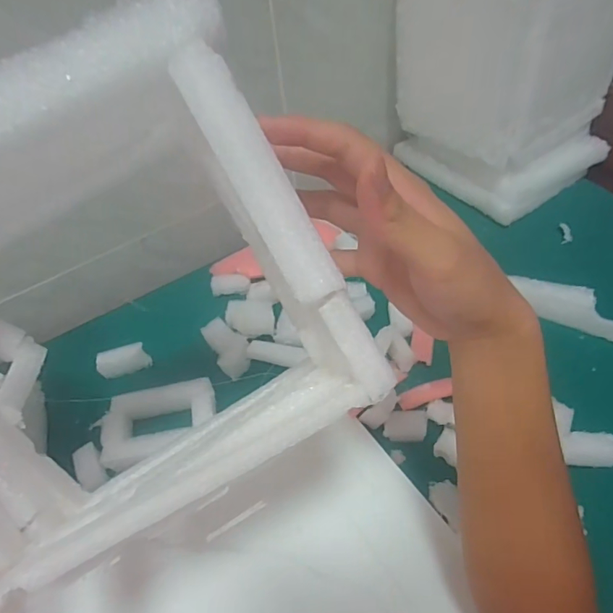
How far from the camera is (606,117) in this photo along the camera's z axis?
2.574 feet

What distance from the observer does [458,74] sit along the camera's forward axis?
0.644 meters

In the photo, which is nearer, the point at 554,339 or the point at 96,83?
the point at 96,83

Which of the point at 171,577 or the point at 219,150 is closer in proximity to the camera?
the point at 219,150

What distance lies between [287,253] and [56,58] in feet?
0.357

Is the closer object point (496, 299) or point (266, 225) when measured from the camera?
point (266, 225)

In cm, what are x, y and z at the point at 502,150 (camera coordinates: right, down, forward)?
(25.8, -19.5, 65.3)

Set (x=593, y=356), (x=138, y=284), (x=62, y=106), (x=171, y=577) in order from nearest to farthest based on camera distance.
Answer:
(x=62, y=106) < (x=171, y=577) < (x=593, y=356) < (x=138, y=284)

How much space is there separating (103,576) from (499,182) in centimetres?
65.4

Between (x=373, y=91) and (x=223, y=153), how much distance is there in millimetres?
635

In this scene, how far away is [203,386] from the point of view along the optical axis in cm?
51.6

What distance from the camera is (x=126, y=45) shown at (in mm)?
204

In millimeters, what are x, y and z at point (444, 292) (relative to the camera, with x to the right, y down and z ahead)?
(66, -5, 228)

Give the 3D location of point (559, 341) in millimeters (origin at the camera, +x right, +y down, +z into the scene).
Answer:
(310, 46, 575)

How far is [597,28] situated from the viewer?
2.009 ft

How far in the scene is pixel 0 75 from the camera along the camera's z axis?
0.645ft

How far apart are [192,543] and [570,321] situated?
0.484m

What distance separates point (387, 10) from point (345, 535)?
26.39 inches

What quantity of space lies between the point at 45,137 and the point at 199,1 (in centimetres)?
8.0

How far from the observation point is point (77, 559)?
0.632ft

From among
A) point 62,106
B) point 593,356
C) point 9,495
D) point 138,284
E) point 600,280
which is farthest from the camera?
point 138,284

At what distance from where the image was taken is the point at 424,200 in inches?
9.60

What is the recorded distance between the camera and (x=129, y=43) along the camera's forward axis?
0.204 m
